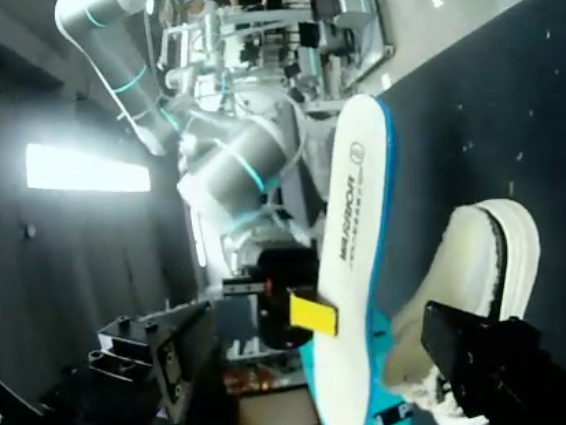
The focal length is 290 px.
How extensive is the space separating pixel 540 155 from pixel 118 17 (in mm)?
616

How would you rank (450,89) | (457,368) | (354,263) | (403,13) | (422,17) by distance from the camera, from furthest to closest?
1. (403,13)
2. (422,17)
3. (450,89)
4. (354,263)
5. (457,368)

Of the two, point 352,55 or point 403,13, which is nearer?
point 403,13

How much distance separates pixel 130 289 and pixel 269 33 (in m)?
4.49

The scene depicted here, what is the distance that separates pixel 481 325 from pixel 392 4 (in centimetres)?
199.5

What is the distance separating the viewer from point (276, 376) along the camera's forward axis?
3823mm

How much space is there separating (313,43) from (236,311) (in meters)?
2.21

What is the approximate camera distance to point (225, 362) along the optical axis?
4056 mm

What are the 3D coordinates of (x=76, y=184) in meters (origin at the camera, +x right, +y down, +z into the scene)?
(-1.710, -0.218, 1.920)

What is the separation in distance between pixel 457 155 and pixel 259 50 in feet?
13.25

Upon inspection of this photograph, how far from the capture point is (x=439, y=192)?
0.29 m

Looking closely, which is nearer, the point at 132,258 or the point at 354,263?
the point at 354,263

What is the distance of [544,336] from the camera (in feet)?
0.47

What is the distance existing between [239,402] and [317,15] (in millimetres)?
4752

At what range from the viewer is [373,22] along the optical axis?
157.4cm

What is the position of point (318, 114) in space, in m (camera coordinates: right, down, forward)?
(0.173, -0.499, 1.410)

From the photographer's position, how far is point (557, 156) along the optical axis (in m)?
0.13

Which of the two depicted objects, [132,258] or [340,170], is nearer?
[340,170]

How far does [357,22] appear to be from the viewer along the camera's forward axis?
1.65 m

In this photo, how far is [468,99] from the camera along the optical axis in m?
0.21

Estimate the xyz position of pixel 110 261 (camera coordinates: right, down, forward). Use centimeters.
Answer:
(-250.9, 69.0, 360.2)

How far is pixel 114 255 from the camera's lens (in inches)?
148.18

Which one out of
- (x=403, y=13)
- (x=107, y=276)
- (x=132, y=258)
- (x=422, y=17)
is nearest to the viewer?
(x=422, y=17)
